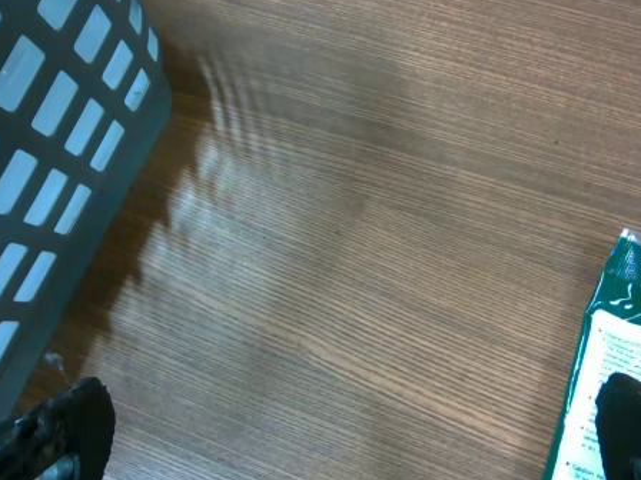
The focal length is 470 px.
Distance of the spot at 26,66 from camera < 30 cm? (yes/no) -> Yes.
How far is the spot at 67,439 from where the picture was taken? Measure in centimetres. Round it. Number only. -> 8
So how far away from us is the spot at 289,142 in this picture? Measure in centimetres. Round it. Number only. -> 29
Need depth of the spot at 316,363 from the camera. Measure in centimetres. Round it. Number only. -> 26
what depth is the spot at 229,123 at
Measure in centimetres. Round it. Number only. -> 30
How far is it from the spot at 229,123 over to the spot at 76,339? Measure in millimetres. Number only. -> 158
